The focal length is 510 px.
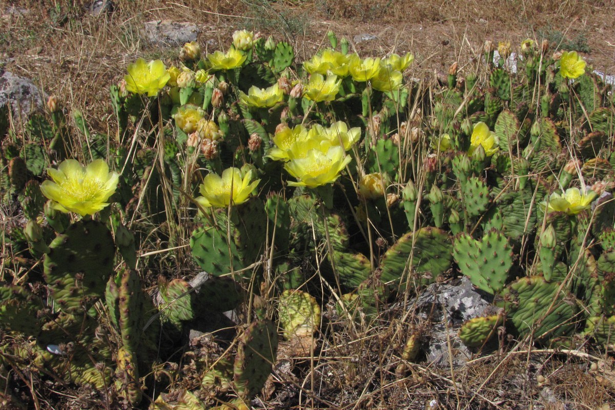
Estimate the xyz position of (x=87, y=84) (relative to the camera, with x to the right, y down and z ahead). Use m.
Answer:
(-1.22, -0.67, 2.81)

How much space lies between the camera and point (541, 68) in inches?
111

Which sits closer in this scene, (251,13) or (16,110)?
(16,110)

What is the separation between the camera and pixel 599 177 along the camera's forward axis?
7.21 feet

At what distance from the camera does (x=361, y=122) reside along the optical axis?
2.32m

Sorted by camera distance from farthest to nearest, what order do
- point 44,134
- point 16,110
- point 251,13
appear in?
point 251,13 > point 16,110 > point 44,134

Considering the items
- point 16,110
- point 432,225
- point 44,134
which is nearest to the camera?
point 432,225

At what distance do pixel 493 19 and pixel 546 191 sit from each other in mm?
3909

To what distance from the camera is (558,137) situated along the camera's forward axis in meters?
2.29

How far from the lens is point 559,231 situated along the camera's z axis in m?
1.63

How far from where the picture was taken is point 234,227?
154 centimetres

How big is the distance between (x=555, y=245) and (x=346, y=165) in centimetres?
64

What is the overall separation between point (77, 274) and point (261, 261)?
508 mm

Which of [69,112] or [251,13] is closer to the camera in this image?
[69,112]

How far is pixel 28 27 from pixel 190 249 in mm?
3530

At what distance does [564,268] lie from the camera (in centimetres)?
160

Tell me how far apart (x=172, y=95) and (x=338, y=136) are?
0.97 meters

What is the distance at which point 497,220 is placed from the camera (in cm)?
171

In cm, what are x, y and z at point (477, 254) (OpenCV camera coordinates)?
(50, 15, 149)

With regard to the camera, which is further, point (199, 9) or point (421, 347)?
point (199, 9)

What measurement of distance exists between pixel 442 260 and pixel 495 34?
4.00m

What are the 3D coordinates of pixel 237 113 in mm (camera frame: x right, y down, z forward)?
(-314, -410, 2275)

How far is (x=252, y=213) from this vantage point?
61.9 inches
